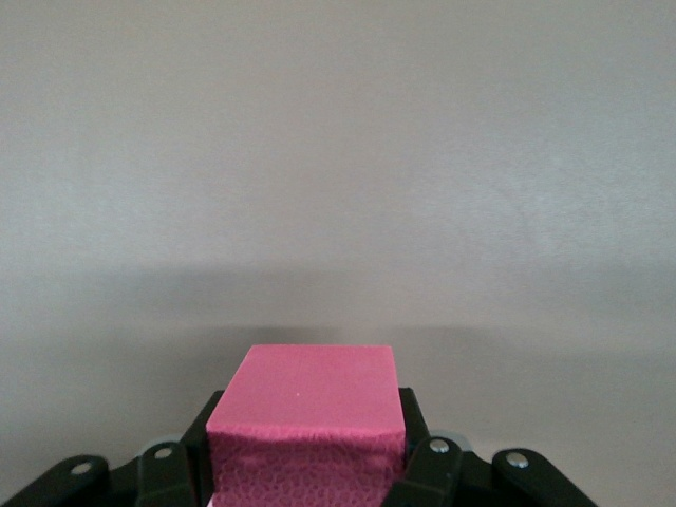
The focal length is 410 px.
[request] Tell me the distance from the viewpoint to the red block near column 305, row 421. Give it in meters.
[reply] 0.120 m
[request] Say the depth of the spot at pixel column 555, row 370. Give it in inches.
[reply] 10.7 in
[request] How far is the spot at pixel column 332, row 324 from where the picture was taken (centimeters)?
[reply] 28.3 cm
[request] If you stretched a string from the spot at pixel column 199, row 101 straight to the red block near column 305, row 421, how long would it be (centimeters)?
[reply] 24.7 cm
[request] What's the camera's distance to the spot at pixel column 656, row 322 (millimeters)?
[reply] 266 mm
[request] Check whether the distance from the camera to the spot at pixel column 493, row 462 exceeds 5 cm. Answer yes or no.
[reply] yes
